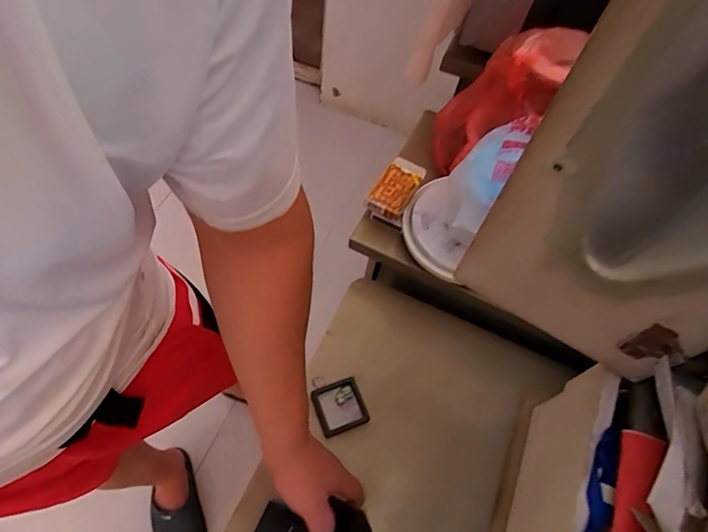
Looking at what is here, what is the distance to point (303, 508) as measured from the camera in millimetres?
444

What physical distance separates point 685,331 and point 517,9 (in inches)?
19.13

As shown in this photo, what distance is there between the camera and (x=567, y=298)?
1.461 ft

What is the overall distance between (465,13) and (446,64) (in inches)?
5.70

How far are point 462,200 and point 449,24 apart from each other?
33.1 cm

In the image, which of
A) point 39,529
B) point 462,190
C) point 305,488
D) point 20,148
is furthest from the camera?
point 39,529

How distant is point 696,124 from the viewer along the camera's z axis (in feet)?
1.165

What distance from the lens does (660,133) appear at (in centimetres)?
40.6

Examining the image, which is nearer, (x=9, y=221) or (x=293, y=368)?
(x=9, y=221)

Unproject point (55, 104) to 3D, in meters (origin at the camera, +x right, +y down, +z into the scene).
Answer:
(-0.105, -0.056, 0.150)

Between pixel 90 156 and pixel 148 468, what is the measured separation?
3.134 feet

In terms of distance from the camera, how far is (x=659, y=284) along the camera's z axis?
0.385 metres

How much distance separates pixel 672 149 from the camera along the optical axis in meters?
0.418

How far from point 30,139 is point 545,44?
630mm

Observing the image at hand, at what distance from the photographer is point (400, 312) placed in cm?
76.9

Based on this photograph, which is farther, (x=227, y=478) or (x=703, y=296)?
(x=227, y=478)

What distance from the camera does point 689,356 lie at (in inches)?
17.23

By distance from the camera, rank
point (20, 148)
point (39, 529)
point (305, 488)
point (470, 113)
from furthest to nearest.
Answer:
point (39, 529) → point (470, 113) → point (305, 488) → point (20, 148)

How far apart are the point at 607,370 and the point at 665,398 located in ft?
0.222

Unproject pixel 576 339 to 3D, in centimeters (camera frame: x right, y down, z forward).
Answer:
(22.8, 7.6, 48.3)

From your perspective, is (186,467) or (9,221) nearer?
(9,221)

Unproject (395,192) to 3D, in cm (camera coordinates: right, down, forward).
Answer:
(6.2, -11.1, 69.2)

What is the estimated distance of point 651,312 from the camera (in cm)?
41.3
